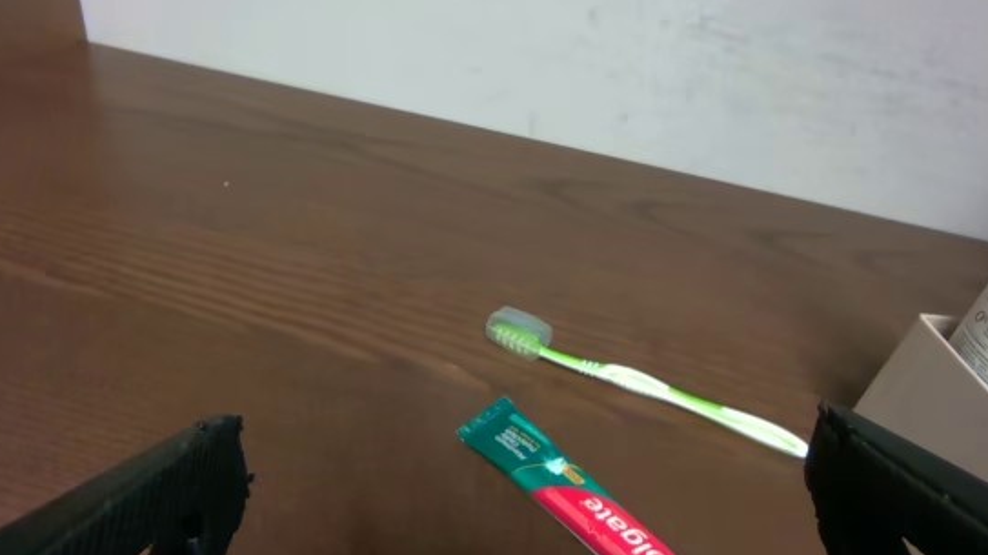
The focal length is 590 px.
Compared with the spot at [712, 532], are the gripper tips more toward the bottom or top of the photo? The gripper tips are nearer the top of the photo than the spot at [712, 532].
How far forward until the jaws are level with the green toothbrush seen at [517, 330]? 0.222m from the fingertips.
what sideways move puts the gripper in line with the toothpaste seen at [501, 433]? That's 0.006m left.
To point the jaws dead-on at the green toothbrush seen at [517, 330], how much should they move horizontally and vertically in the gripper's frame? Go 0.002m right and 0.137m down.
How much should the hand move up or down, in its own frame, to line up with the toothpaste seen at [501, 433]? You'd move 0.145m down.
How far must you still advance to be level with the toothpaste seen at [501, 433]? The toothpaste seen at [501, 433]: 0.146m.
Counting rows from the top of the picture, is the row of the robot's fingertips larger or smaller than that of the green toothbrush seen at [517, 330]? The row number is larger for the robot's fingertips.
